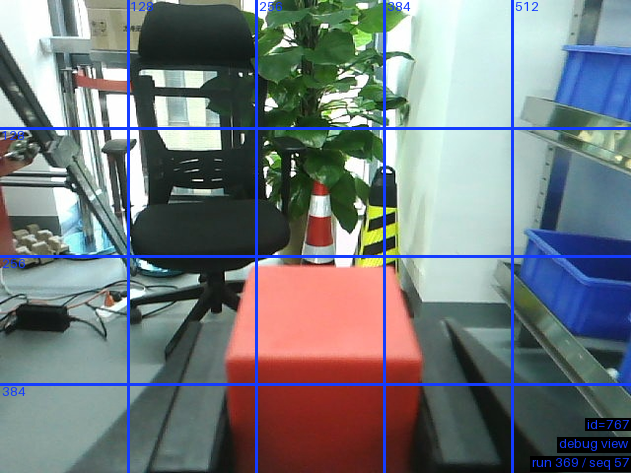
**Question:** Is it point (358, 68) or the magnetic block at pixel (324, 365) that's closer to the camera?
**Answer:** The magnetic block at pixel (324, 365).

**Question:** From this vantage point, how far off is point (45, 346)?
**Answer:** Roughly 5.7 feet.

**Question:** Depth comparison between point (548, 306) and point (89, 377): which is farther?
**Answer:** Point (89, 377).

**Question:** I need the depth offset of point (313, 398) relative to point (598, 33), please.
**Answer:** Roughly -4.6 feet.

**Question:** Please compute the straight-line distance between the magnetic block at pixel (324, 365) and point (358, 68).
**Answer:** Roughly 6.8 feet.

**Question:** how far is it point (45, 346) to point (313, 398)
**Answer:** Roughly 6.4 feet.

